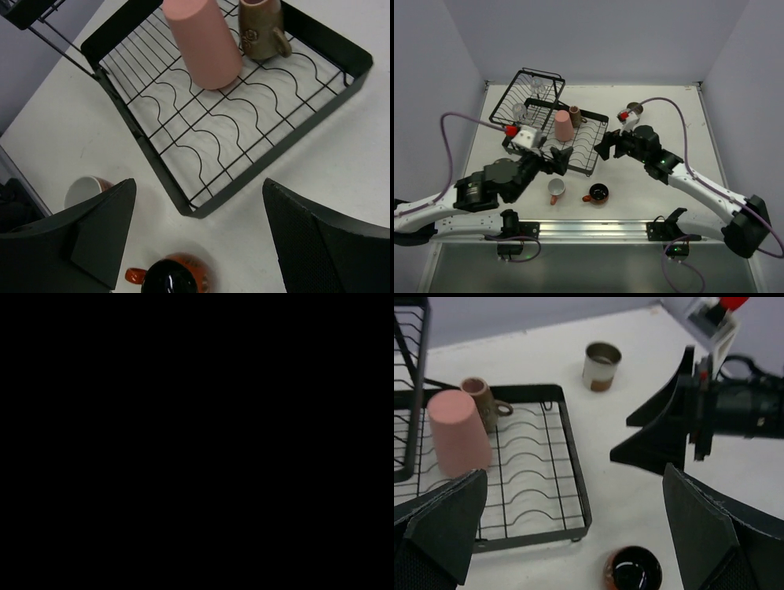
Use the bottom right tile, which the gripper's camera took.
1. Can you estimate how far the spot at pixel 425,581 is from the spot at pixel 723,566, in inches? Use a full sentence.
The distance separating the spot at pixel 723,566 and the spot at pixel 425,581 is roughly 3.5 in.
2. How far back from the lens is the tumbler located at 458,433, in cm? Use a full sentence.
In camera coordinates, the tumbler located at 458,433 has a depth of 40.6 cm.
